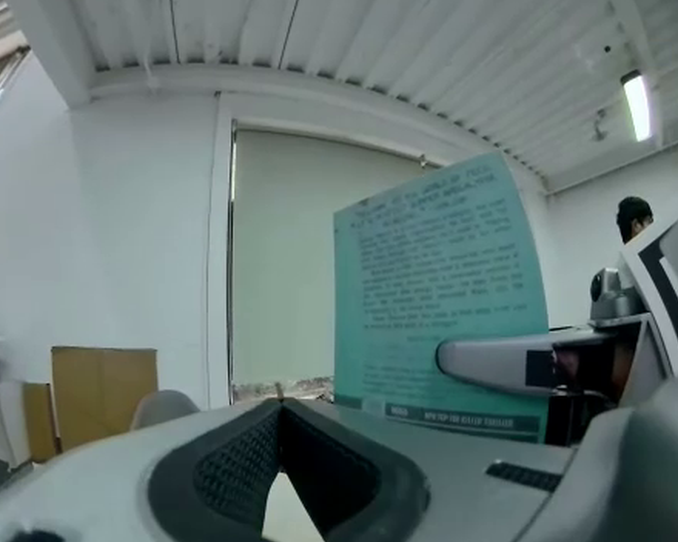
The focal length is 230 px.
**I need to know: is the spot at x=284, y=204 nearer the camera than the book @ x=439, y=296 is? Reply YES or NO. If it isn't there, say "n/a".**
NO

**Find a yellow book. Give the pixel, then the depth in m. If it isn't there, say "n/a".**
n/a

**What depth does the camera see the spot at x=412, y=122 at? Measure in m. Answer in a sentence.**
From the viewpoint of this photo, the spot at x=412, y=122 is 1.94 metres away.

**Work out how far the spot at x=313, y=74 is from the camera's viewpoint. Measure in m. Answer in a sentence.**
The estimated depth of the spot at x=313, y=74 from the camera is 1.53 metres.

